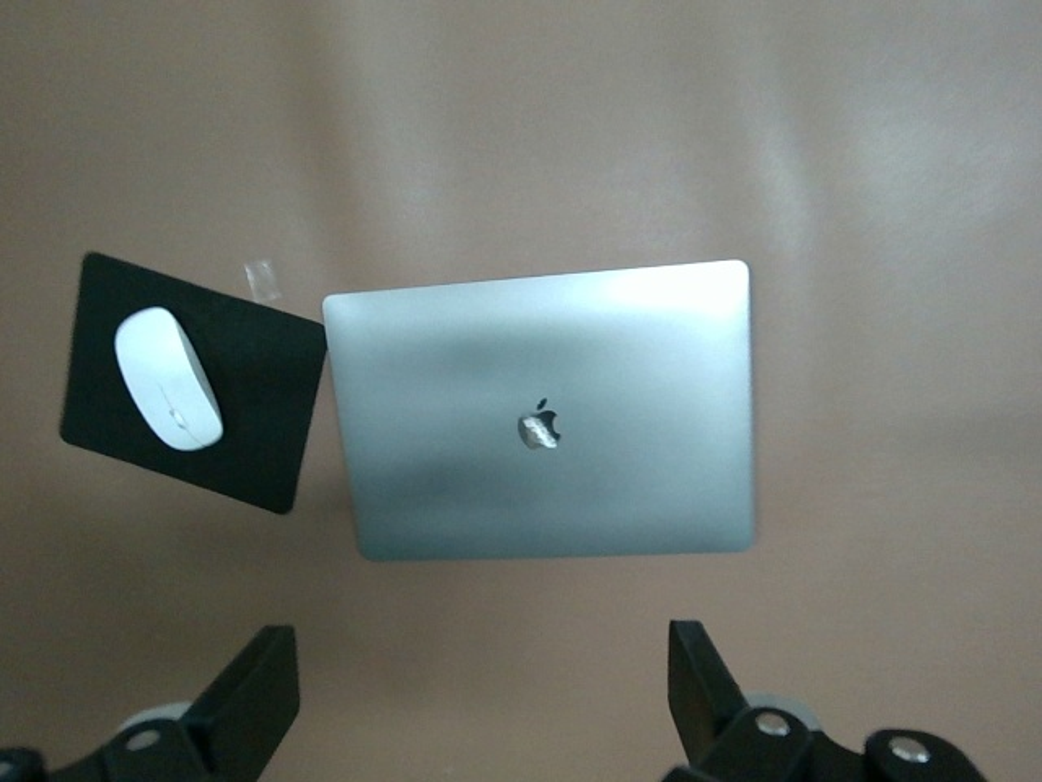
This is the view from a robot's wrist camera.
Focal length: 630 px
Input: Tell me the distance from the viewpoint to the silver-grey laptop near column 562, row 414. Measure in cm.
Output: 46.1
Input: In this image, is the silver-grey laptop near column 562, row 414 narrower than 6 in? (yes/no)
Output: no
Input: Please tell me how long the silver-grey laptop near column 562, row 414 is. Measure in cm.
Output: 30.2
